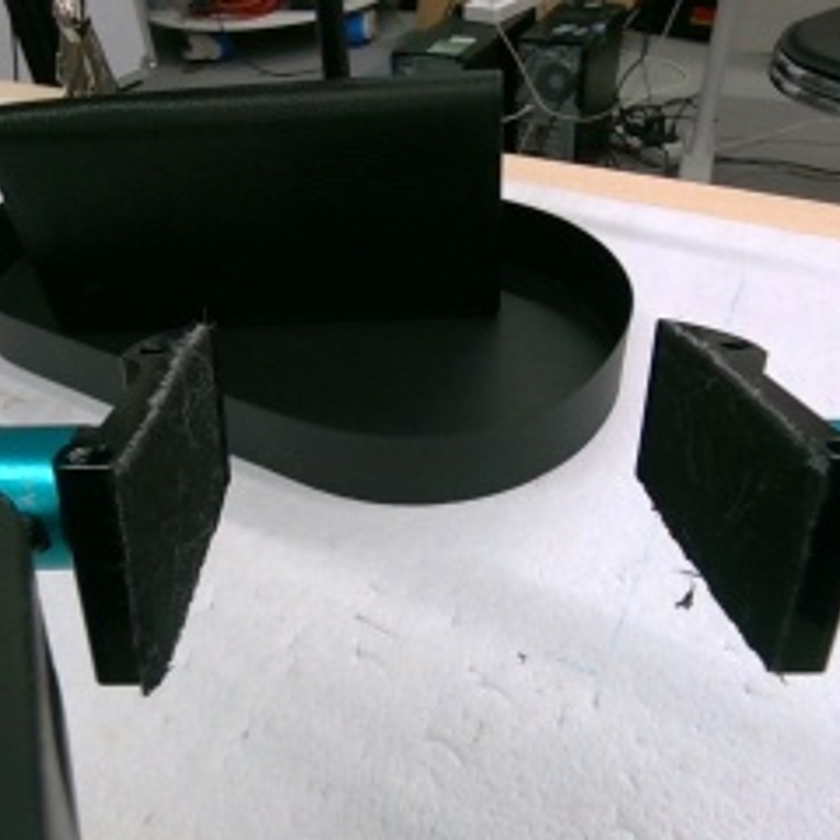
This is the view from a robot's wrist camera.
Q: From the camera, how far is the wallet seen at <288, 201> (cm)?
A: 27.5
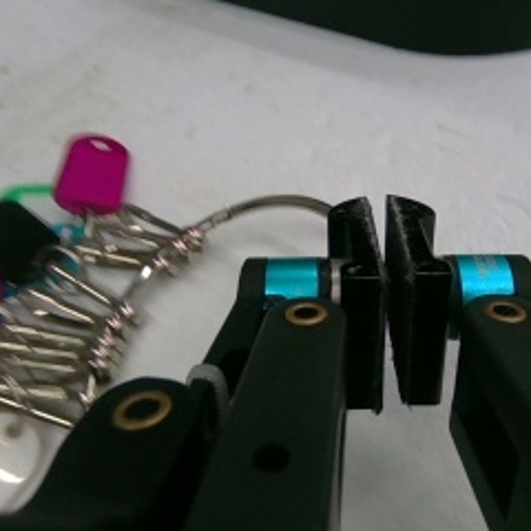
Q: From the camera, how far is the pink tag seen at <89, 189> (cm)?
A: 16.8
